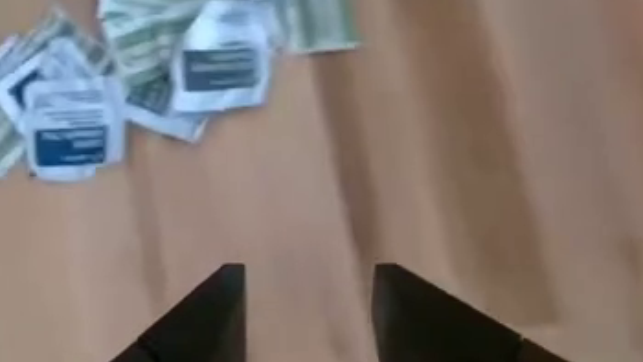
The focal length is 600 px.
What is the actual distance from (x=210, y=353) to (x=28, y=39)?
0.889ft

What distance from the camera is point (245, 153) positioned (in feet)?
0.944

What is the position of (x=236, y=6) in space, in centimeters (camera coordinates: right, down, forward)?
(-4.3, -8.6, 29.1)

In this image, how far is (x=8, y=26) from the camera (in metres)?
0.290

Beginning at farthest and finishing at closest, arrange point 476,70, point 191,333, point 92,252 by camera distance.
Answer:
point 476,70 → point 92,252 → point 191,333

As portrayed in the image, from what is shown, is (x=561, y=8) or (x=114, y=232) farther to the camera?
(x=561, y=8)

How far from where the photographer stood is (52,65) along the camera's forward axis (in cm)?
28.2

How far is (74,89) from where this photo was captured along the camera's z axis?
0.279 metres

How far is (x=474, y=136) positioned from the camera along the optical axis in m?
0.295

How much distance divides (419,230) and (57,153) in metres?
0.179

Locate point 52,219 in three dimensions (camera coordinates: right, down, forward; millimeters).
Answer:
(-132, 19, 278)

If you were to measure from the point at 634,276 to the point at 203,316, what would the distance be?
265 mm

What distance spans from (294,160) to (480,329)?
214 mm

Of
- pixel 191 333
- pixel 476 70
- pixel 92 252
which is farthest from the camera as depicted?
pixel 476 70

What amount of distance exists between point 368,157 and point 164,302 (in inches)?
4.70

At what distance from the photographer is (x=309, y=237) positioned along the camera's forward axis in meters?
0.284

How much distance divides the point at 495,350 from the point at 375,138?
223mm

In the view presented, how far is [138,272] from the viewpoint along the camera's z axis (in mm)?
277

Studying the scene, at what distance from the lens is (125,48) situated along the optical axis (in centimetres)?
28.4

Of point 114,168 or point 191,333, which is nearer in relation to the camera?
point 191,333

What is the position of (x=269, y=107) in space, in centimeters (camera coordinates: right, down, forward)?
(-2.6, -3.6, 29.1)

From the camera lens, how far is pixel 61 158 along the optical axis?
28.0cm
